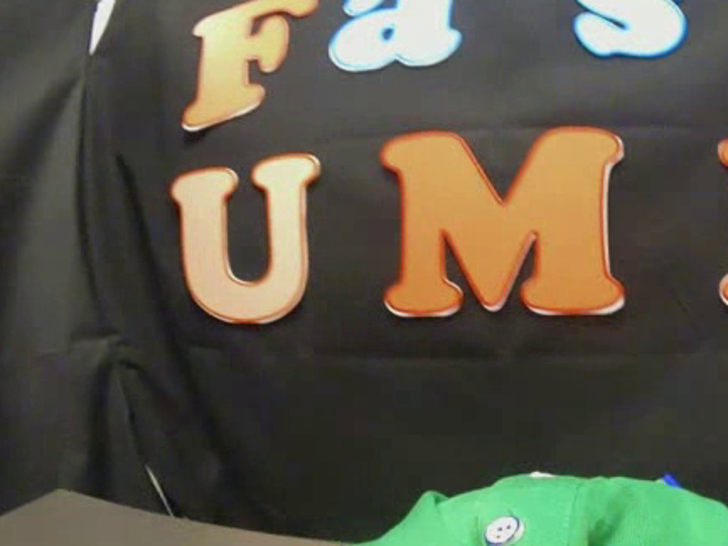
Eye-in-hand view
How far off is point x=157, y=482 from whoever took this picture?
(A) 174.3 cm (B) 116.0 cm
(B)
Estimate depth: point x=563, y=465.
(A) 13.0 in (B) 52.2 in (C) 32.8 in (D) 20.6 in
(C)
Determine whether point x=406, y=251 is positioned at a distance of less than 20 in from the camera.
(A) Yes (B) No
(B)
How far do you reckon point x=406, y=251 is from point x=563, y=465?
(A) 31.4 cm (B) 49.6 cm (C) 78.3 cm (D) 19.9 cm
(B)
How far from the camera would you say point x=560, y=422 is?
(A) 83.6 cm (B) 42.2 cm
(A)
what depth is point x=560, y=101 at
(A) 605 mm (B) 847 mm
(B)
